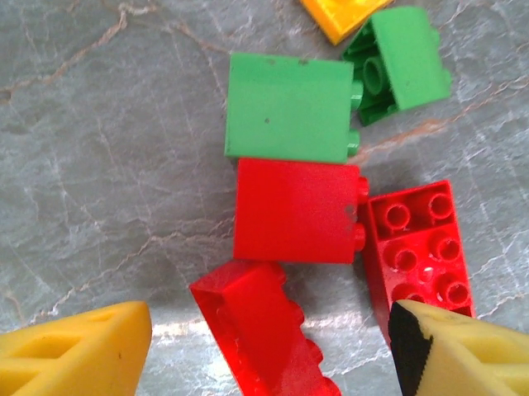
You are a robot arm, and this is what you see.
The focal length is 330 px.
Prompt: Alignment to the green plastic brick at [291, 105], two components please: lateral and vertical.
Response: right by 0.3 inches, up by 2.1 inches

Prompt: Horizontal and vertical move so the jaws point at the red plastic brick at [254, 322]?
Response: left by 0.1 inches, down by 0.4 inches

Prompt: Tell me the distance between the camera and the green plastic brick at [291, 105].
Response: 3.9 inches

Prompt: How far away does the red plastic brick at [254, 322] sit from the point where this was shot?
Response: 4.1 inches

